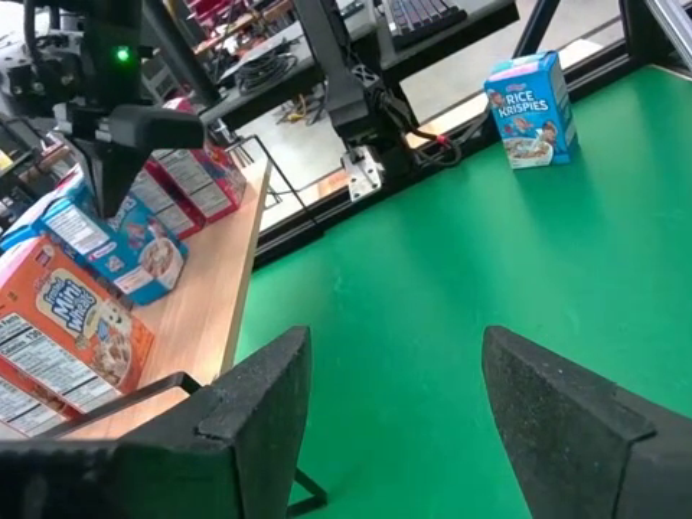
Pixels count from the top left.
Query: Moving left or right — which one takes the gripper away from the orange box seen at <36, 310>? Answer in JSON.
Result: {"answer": "right"}
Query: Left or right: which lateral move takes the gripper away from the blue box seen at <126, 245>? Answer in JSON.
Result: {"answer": "right"}
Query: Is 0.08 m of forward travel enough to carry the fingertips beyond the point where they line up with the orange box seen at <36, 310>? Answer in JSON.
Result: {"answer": false}
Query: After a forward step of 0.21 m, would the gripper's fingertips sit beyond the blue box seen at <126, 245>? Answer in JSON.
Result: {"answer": false}
